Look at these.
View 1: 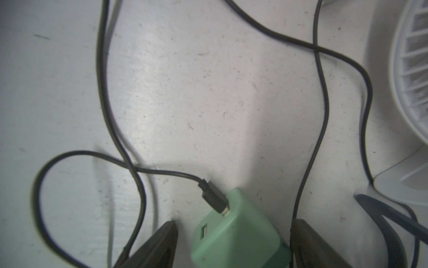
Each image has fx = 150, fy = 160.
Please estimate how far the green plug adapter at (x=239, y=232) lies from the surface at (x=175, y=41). 4.1 in.
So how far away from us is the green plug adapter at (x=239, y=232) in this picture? 3.0 in.
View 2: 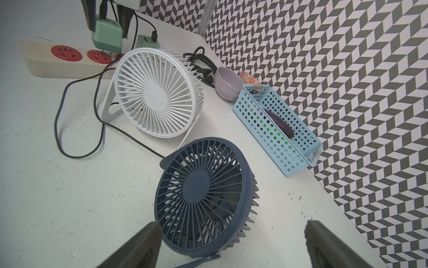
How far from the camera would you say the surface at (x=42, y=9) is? 13.3 in.
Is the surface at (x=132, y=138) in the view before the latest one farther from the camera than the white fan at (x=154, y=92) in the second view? No.
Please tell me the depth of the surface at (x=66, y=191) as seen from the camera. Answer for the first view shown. 3.4 in.
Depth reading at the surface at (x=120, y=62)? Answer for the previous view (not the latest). 3.3 in.
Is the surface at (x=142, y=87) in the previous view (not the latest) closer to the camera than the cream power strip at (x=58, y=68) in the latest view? Yes.
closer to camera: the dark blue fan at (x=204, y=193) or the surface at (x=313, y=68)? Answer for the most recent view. The dark blue fan at (x=204, y=193).
